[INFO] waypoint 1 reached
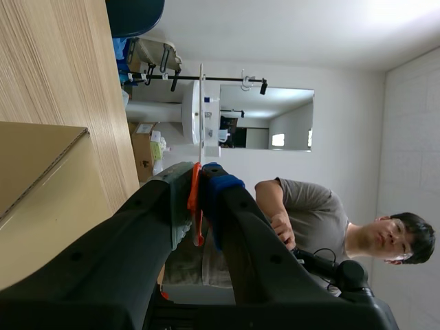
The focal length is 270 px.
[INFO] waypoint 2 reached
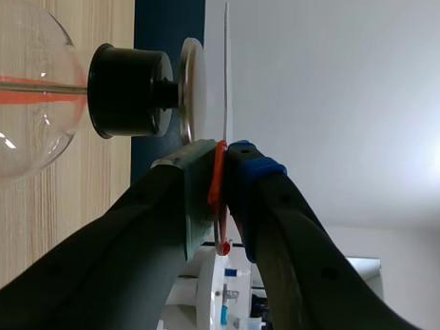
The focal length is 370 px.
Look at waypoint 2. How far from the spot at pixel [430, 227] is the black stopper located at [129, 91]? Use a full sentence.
The real-world distance between the black stopper located at [129, 91] and the spot at pixel [430, 227] is approximately 2.64 m.
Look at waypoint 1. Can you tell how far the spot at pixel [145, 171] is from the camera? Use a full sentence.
Relative to the camera, the spot at pixel [145, 171] sits at a depth of 2.21 m.
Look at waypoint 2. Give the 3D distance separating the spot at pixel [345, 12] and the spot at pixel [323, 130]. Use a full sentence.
The distance of the spot at pixel [345, 12] from the spot at pixel [323, 130] is about 0.60 m.
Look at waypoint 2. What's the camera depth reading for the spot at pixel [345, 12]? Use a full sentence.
The spot at pixel [345, 12] lies at roughly 1.00 m from the camera.
